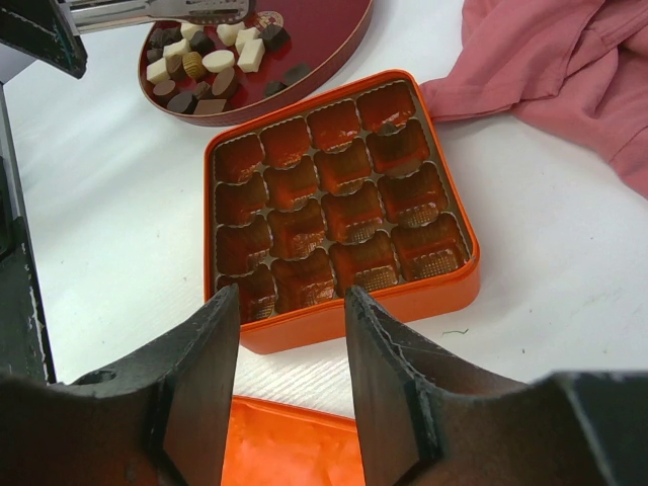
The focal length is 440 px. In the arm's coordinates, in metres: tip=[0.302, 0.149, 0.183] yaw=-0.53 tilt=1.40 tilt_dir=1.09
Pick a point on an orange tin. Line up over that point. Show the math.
Orange tin: at (334, 210)
Spot straight below the gripper: (378, 388)
Gap right in the picture ≈ -0.017 m
Gap up in the picture ≈ 0.132 m
Picture right, in the arm's axes = (cos(yaw), sin(yaw)) = (cos(-0.53), sin(-0.53)) = (0.863, -0.506)
Picture up, in the arm's axes = (-sin(yaw), cos(yaw)) = (0.506, 0.863)
Move = gap right * picture right + gap up * picture up = -0.017 * (0.863, -0.506) + 0.132 * (0.506, 0.863) = (0.052, 0.123) m
New position = tip + move = (0.302, 0.149) + (0.052, 0.123) = (0.354, 0.272) m
Length of the move = sqrt(0.052^2 + 0.123^2) = 0.134 m
Already lined up (within 0.02 m)? 0.134 >= 0.02, so no
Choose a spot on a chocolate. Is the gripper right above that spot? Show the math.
Chocolate: at (274, 35)
Spot straight below the gripper: (378, 388)
Gap right in the picture ≈ -0.074 m
Gap up in the picture ≈ 0.378 m
Picture right, in the arm's axes = (cos(yaw), sin(yaw)) = (cos(-0.53), sin(-0.53)) = (0.863, -0.506)
Picture up, in the arm's axes = (-sin(yaw), cos(yaw)) = (0.506, 0.863)
Move = gap right * picture right + gap up * picture up = -0.074 * (0.863, -0.506) + 0.378 * (0.506, 0.863) = (0.127, 0.364) m
New position = tip + move = (0.302, 0.149) + (0.127, 0.364) = (0.429, 0.513) m
Length of the move = sqrt(0.127^2 + 0.364^2) = 0.386 m
Lined up (within 0.02 m)? 0.386 >= 0.02, so no
